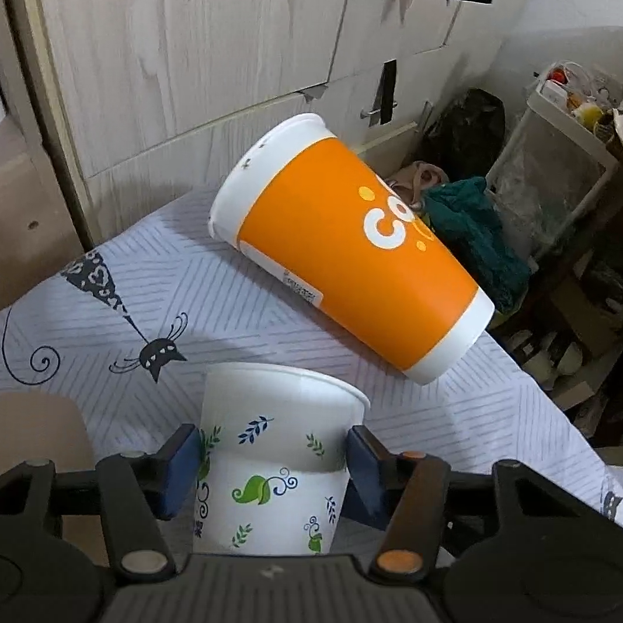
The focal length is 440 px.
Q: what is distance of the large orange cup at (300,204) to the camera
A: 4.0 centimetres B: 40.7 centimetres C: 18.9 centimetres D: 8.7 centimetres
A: C
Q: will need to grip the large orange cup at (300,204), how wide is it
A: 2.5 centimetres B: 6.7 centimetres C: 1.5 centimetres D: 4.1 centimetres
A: B
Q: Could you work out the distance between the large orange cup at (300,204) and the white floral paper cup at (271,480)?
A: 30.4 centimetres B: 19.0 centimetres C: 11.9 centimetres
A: C
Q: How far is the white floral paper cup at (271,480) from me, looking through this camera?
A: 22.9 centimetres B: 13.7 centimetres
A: B
